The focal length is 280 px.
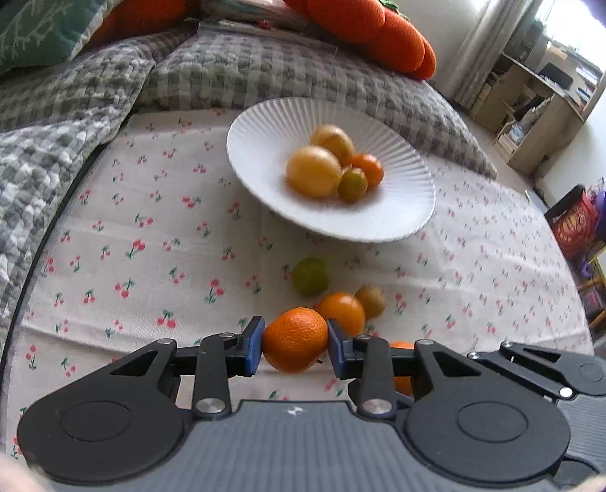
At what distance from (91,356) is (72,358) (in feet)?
0.054

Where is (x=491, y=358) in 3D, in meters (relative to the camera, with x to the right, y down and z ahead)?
(0.107, 0.054, 0.119)

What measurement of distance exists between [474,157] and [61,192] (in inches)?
22.30

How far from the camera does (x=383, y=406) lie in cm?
6.0

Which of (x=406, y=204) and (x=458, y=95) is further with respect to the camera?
(x=458, y=95)

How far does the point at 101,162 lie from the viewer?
236 mm

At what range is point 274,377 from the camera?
174 mm

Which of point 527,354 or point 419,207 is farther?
point 419,207

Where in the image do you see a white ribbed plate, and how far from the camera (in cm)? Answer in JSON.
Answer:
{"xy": [261, 151], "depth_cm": 25.4}

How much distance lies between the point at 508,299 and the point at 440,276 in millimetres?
121

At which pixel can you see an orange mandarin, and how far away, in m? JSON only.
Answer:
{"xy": [296, 339], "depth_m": 0.123}

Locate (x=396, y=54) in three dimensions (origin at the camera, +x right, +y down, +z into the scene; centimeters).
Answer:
(17.2, -34.5, 36.1)

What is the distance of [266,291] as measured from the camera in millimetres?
207

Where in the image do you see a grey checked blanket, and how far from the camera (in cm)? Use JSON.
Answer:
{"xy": [76, 106], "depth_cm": 22.5}

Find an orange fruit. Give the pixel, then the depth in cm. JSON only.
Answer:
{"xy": [343, 312], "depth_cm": 18.3}

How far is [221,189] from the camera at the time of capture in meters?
0.251

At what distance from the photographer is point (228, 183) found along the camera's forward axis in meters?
0.257

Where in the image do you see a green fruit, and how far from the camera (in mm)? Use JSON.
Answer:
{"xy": [311, 276], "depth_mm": 201}

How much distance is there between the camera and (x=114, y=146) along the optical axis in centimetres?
25.2

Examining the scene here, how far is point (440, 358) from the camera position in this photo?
0.083 meters

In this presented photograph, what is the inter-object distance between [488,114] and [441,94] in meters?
0.431

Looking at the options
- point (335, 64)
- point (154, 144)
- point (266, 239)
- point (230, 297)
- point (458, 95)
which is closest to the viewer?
point (230, 297)
